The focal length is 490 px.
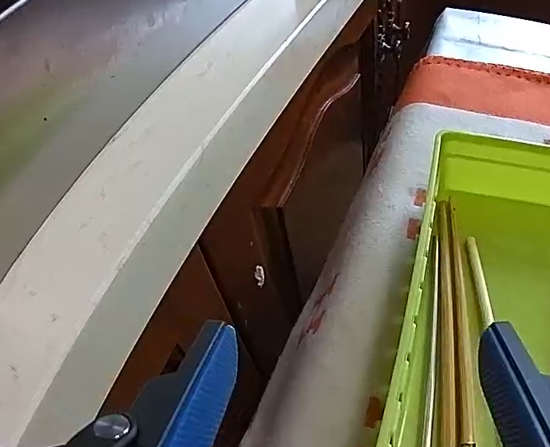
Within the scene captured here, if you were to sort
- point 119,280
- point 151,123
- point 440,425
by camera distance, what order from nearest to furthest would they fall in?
point 119,280 < point 440,425 < point 151,123

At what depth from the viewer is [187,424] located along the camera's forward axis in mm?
85

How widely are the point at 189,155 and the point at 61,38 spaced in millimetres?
82

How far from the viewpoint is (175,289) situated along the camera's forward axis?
272 millimetres

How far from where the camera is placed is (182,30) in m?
0.28

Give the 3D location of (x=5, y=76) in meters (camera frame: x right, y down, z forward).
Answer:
(-0.112, -0.058, 0.173)

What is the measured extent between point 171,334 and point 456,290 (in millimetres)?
164

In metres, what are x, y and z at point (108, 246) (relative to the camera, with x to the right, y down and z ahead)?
(-0.070, 0.010, 0.196)

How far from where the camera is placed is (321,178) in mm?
472

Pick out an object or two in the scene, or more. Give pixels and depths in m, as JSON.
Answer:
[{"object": "pale counter", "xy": [163, 147], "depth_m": 0.233}, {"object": "steel panel", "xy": [59, 83], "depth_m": 0.201}, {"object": "lime-green slotted tray", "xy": [522, 167], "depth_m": 0.282}]

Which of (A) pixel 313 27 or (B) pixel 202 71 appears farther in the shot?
(A) pixel 313 27

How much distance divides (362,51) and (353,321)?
1.169 ft

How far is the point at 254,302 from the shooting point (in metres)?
0.38

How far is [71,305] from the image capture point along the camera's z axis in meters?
0.18

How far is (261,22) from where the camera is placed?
0.31 metres

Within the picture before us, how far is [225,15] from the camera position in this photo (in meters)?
0.31

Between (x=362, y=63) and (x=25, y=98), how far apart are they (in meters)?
0.42

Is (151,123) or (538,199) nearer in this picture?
(151,123)
